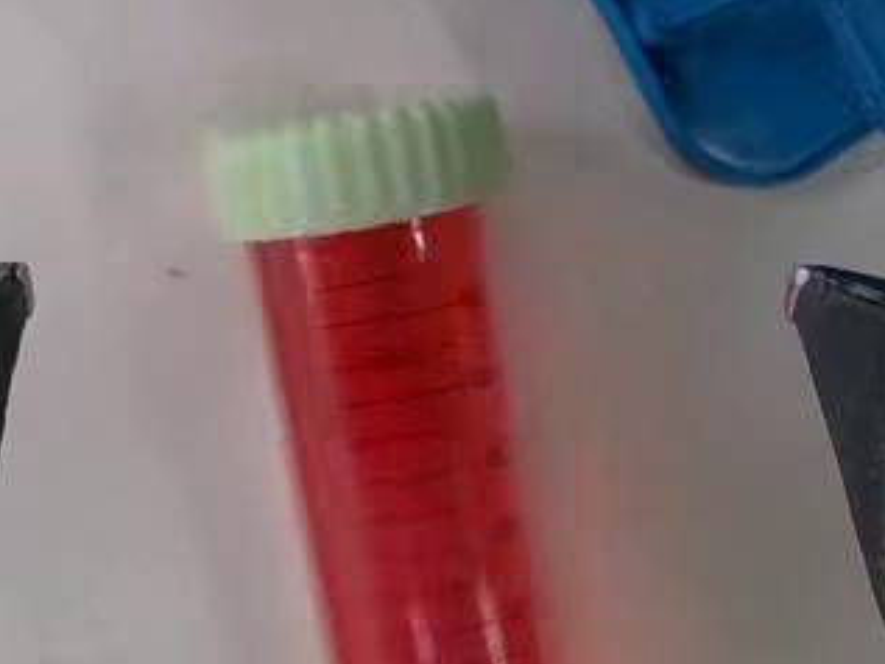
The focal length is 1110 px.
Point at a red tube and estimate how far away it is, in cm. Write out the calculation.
Location: (378, 313)
Opposite edges: (322, 579), (523, 545)
Size in pixels = √((523 − 322)² + (579 − 545)²) = 204 px
Real size ≈ 2.5 cm
Distance from the camera = focal length × real size ÷ size in pixels = 1110 × 2.5 ÷ 204 = 13.6 cm
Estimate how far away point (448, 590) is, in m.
0.130
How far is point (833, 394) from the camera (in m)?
0.093
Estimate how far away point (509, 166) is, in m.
0.132
